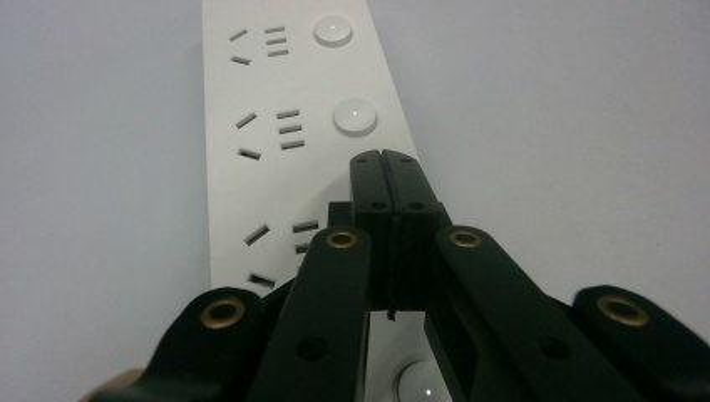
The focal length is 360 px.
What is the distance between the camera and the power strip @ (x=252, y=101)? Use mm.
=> Approximately 131 millimeters.
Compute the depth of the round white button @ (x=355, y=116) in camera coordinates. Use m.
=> I'd say 0.125 meters.
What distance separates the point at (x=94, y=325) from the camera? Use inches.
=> Roughly 5.0 inches.
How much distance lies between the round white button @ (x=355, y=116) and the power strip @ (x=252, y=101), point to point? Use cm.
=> I'd say 3.8 centimeters.
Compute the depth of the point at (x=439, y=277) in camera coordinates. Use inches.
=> Maybe 2.9 inches.
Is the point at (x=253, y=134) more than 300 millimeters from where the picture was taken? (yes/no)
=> No.
